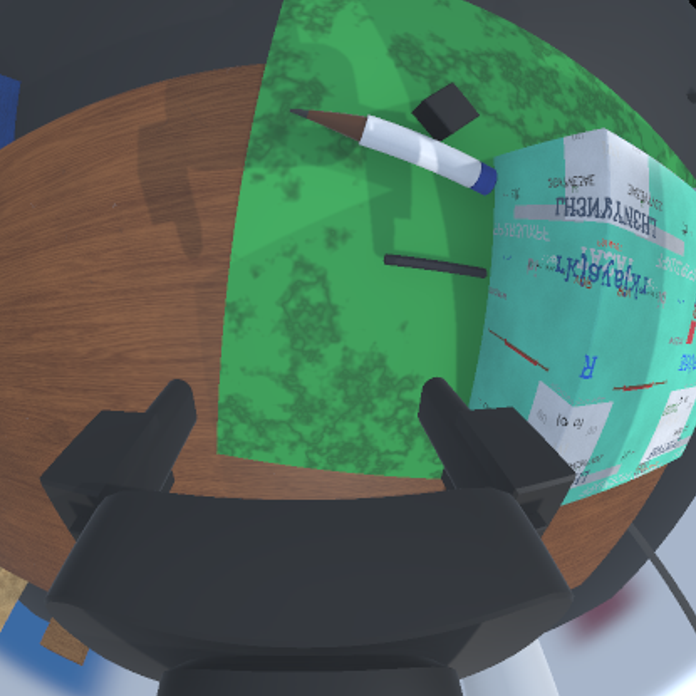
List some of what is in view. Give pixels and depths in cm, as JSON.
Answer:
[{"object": "box", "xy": [604, 304], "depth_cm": 10.9}, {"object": "marker", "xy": [408, 146], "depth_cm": 15.2}, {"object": "cube", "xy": [445, 113], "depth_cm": 14.1}]

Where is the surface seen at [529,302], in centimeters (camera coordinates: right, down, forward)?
(10.1, -2.5, 16.0)

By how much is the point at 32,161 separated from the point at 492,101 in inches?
12.99

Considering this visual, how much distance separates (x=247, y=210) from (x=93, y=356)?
158mm

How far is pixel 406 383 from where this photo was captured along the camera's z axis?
0.728 ft

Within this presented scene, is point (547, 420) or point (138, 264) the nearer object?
point (547, 420)

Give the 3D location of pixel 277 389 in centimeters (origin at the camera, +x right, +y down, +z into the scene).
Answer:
(-4.7, 2.8, 21.3)

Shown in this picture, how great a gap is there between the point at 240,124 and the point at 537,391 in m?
0.223

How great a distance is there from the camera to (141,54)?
1.733ft

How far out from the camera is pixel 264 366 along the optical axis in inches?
8.12

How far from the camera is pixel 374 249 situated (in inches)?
7.41

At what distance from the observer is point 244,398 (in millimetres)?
213

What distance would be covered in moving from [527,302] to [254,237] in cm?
16.0

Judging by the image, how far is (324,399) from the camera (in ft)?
0.720

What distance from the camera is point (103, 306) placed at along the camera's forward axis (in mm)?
178

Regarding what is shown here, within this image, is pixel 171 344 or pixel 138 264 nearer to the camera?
pixel 138 264

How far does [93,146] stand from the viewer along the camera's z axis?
0.454 feet
